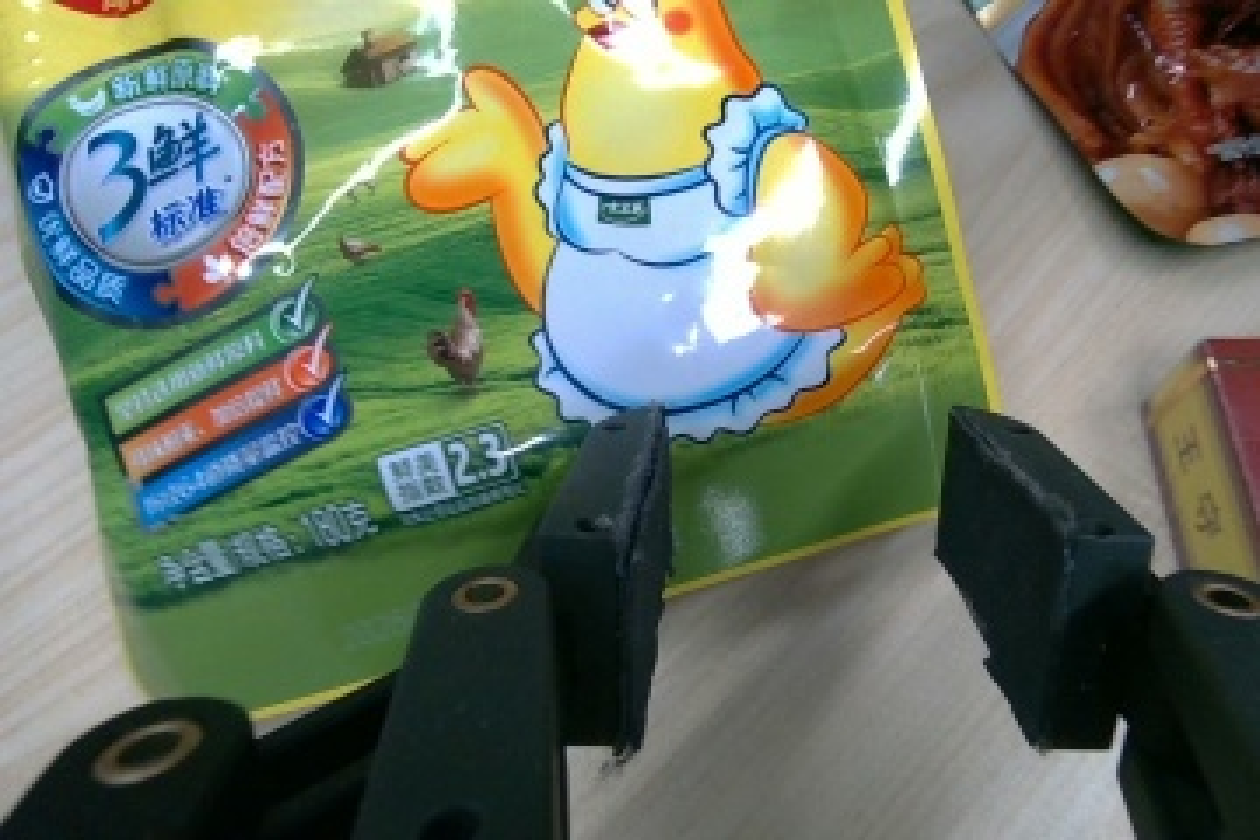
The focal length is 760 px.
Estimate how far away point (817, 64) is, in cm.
12.8
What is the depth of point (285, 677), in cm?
10.7
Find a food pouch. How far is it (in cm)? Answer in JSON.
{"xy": [428, 229], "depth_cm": 12.1}
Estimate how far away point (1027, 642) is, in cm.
7.7
